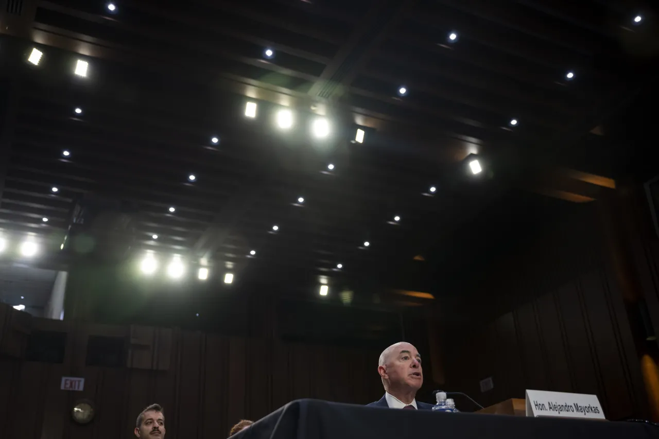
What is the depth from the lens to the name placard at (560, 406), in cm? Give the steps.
Opposite edges: (525, 403), (601, 406)
Actual size across the view ≈ 31.4 cm
Apparent size = √((601 - 525)² + (406 - 403)²) = 76 px
Focal length ≈ 570 px
Depth = focal length · actual size / apparent size = 570 · 31.4 / 76 = 235.5 cm
